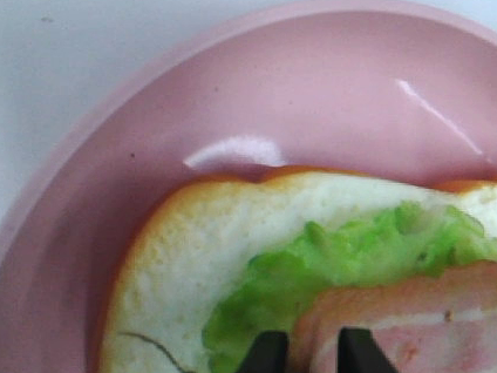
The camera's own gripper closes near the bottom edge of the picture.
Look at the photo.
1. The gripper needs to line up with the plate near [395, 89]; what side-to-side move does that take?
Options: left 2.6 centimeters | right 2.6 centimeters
right 2.6 centimeters
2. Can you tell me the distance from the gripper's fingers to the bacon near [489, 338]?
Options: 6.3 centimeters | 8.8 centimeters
6.3 centimeters
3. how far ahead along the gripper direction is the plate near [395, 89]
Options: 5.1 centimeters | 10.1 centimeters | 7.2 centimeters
7.2 centimeters
